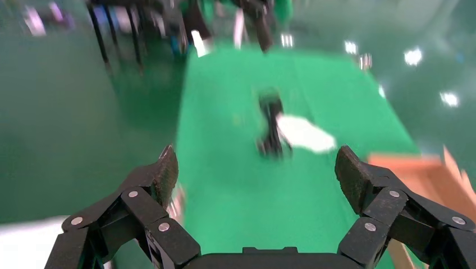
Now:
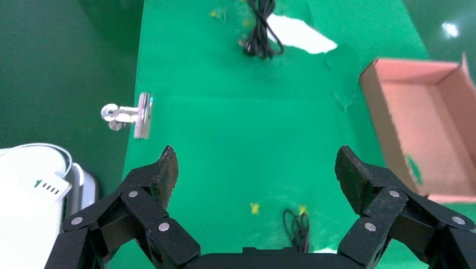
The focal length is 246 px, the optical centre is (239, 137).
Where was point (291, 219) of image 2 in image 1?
out of view
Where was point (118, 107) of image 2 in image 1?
hidden
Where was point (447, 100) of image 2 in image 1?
[439, 191]
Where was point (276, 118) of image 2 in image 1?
[286, 208]
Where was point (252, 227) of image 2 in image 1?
out of view
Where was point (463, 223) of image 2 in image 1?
on the gripper
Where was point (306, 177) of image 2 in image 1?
hidden
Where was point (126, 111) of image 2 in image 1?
hidden
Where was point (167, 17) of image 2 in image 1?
[195, 119]
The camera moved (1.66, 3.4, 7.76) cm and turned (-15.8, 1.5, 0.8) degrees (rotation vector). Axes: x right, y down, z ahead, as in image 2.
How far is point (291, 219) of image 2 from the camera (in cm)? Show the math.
Same point in image 1: out of view, so can't triangulate
Estimated depth ≈ 33.6 cm
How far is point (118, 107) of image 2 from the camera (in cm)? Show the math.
Same point in image 1: hidden, so can't triangulate
Estimated depth ≈ 37.1 cm
